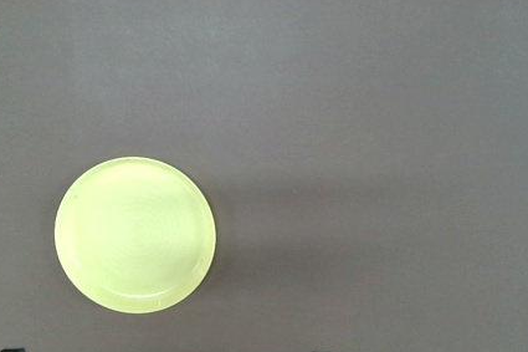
[INFO] the yellow plate span across: 18.5 centimetres
[INFO] camera depth of the yellow plate: 56.5 centimetres
